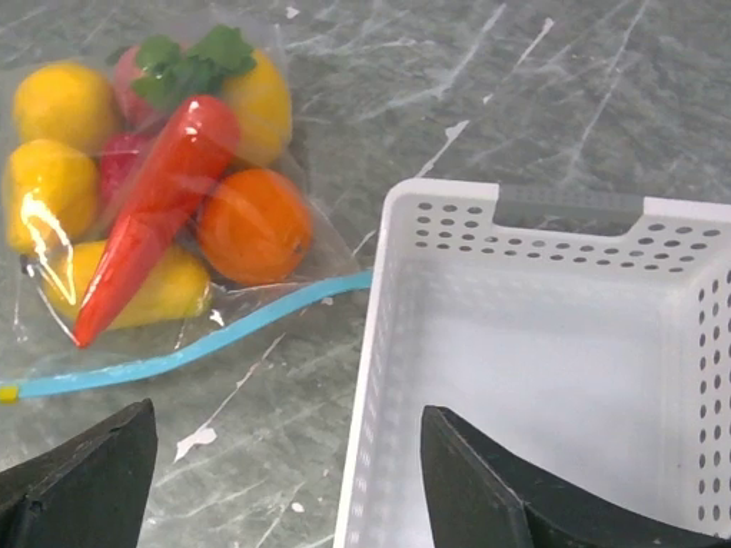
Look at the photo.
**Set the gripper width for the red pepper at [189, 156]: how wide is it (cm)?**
Around 3.6 centimetres across.

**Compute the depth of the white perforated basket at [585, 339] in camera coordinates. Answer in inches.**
Roughly 16.1 inches from the viewpoint.

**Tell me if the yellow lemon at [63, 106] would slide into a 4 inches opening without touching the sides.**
yes

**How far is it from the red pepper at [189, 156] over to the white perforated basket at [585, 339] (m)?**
My estimate is 0.281 metres.

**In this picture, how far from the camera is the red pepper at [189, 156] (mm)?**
Roughly 382 millimetres from the viewpoint.

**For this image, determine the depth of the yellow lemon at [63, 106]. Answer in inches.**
Approximately 16.9 inches.

